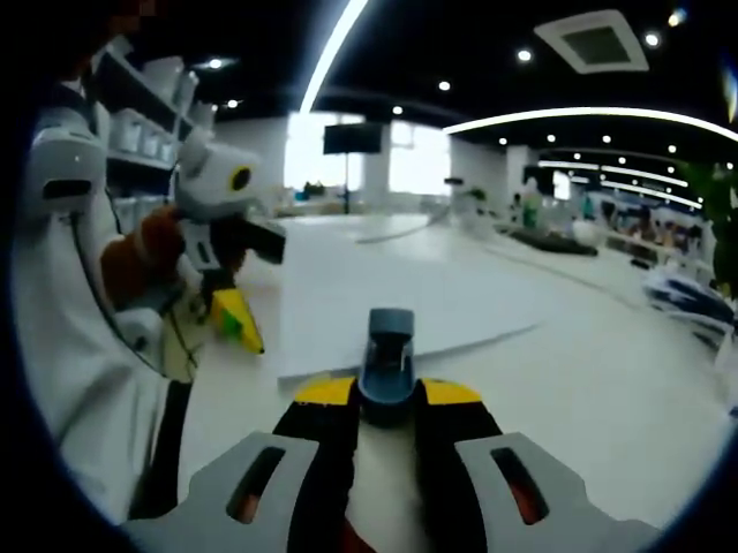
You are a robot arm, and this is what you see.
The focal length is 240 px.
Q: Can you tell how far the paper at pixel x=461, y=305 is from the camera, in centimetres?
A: About 23.7 cm.
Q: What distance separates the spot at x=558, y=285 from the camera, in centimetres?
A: It's roughly 29.5 cm from the lens.
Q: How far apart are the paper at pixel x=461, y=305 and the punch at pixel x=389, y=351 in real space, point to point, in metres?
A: roughly 0.136 m
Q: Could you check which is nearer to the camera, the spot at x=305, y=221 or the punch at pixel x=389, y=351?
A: The punch at pixel x=389, y=351, I think.
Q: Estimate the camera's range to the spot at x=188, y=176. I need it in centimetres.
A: 14.9 cm or so.
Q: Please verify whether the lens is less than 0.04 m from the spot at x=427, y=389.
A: No
